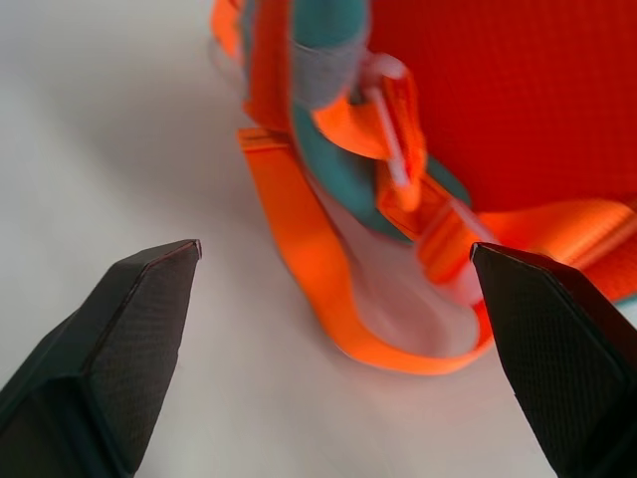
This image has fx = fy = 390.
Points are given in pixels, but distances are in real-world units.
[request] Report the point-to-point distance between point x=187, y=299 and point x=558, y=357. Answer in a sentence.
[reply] The direct distance between point x=187, y=299 and point x=558, y=357 works out to 7.8 centimeters.
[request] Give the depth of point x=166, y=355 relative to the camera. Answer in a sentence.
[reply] The z-distance from the camera to point x=166, y=355 is 8.0 centimeters.
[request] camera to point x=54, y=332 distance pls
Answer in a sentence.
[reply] Point x=54, y=332 appears at a camera distance of 6.2 centimeters.
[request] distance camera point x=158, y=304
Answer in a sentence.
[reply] In camera coordinates, point x=158, y=304 has a depth of 7.6 centimeters.
